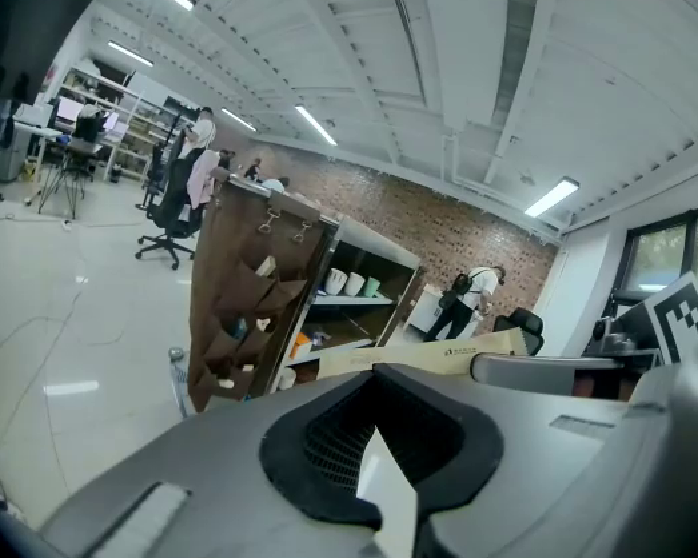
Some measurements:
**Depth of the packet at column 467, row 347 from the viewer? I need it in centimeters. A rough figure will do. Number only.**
16

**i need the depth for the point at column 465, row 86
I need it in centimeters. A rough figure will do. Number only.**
101

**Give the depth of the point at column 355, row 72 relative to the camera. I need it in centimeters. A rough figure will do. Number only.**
159

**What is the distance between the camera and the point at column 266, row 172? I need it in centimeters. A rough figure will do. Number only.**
431

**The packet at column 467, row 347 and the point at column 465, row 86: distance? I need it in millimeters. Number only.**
1936

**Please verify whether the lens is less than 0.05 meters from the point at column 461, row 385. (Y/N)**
N

